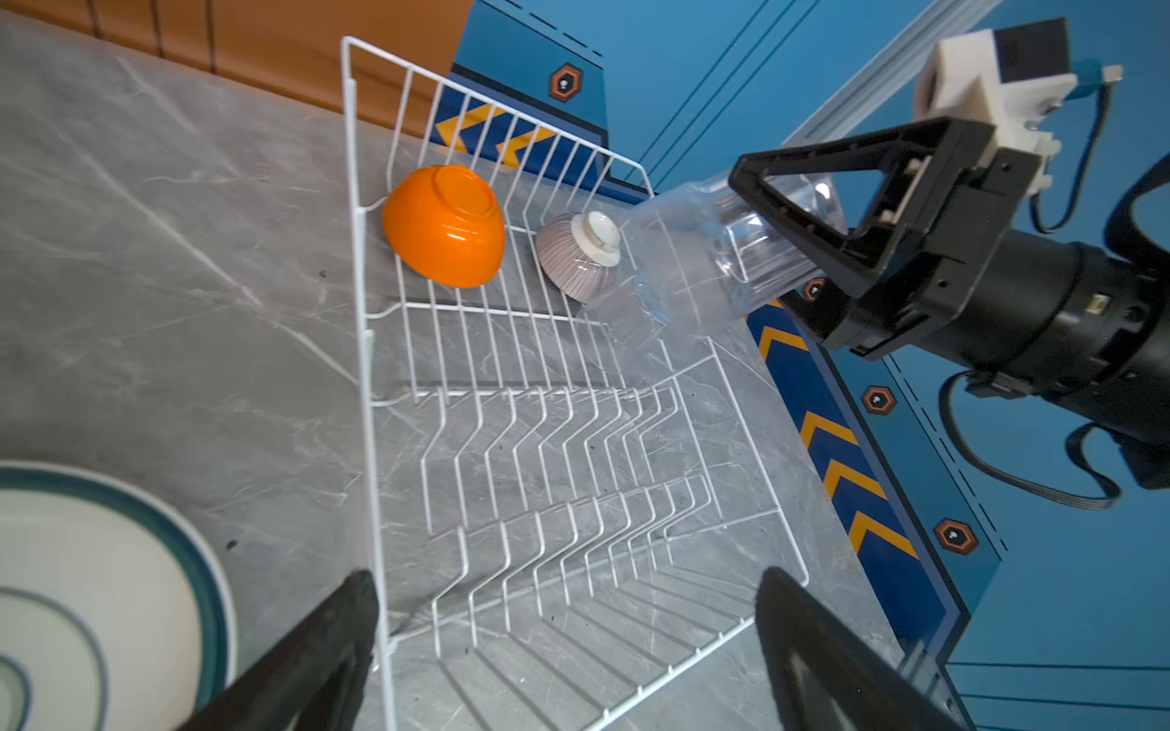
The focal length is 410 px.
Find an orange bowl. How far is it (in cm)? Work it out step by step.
Position in the image: (440, 211)
Opposite edges: (384, 226), (504, 226)
Apparent size = 504 − 384 = 120 px
Actual size ≈ 10.3 cm
Depth = focal length × actual size ÷ apparent size = 410 × 10.3 ÷ 120 = 35.2 cm
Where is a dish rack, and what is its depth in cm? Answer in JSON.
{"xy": [567, 476], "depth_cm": 38.9}
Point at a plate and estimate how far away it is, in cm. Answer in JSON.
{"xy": [116, 595], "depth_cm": 18.9}
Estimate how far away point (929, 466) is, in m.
0.606
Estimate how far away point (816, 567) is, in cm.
54.7
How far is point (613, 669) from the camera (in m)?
0.334
